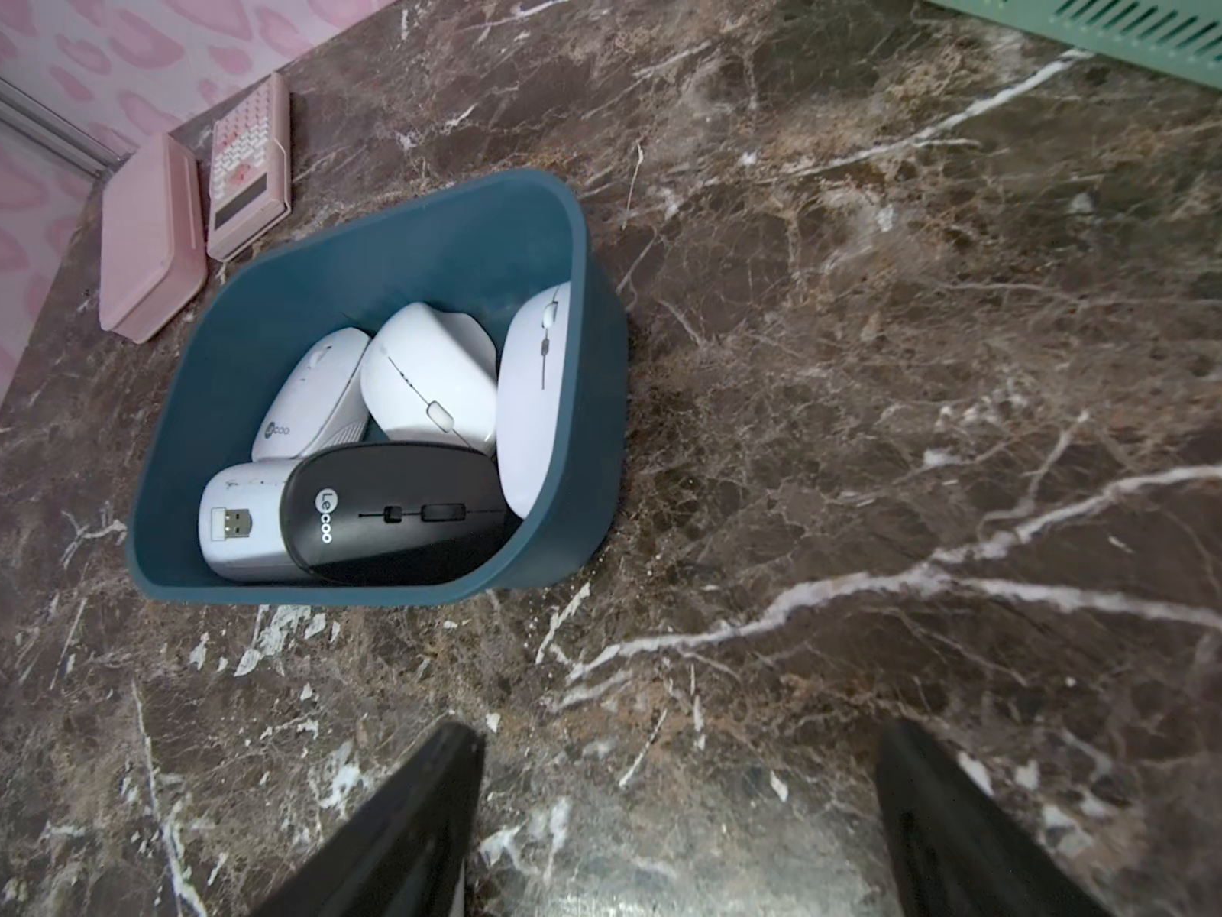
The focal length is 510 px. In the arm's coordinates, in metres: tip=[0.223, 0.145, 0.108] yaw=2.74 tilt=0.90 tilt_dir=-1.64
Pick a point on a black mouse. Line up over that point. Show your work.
Black mouse: at (395, 515)
Spot straight below the gripper: (778, 717)
Gap right in the picture ≈ -0.146 m
Gap up in the picture ≈ 0.068 m
Picture right, in the arm's axes = (cos(yaw), sin(yaw)) = (cos(2.74), sin(2.74)) = (-0.920, 0.391)
Picture up, in the arm's axes = (-sin(yaw), cos(yaw)) = (-0.391, -0.920)
Move = gap right * picture right + gap up * picture up = -0.146 * (-0.920, 0.391) + 0.068 * (-0.391, -0.920) = (0.108, -0.120) m
New position = tip + move = (0.223, 0.145) + (0.108, -0.120) = (0.331, 0.025) m
Distance to move = sqrt(0.108^2 + (-0.120)^2) = 0.161 m
Lined up before moving (within 0.02 m)? 0.161 >= 0.02, so no
